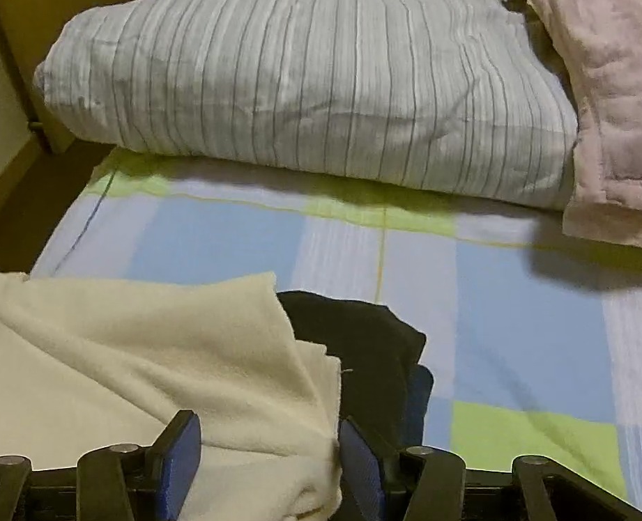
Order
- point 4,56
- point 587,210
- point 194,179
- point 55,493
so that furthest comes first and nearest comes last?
point 4,56 → point 194,179 → point 587,210 → point 55,493

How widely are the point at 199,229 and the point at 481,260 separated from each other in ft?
0.85

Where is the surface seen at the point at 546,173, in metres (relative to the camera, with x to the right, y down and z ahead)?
(0.216, -0.086, 0.457)

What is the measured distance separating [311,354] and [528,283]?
0.34 meters

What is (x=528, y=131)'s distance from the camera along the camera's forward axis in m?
0.45

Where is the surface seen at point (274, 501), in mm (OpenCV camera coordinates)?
(-10, 58, 115)

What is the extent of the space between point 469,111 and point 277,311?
1.184 feet

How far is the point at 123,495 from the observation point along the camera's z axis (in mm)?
73

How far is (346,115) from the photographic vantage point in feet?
1.47

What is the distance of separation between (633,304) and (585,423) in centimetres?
14.1

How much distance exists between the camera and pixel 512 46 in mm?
529

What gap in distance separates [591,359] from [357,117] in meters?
0.29

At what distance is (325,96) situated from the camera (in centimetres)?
44.7

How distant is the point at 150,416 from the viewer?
0.13 meters

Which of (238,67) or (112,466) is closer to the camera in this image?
(112,466)

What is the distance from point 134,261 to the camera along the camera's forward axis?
0.44m

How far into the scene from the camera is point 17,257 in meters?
1.17

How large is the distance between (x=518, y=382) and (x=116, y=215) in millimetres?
395

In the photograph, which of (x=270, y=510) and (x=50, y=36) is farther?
(x=50, y=36)

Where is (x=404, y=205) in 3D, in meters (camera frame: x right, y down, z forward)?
(0.082, -0.054, 0.502)

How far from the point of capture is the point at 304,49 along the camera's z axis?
46.0 centimetres

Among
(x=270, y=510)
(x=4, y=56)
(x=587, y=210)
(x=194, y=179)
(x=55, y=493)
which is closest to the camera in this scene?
(x=55, y=493)

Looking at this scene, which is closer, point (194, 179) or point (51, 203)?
point (194, 179)
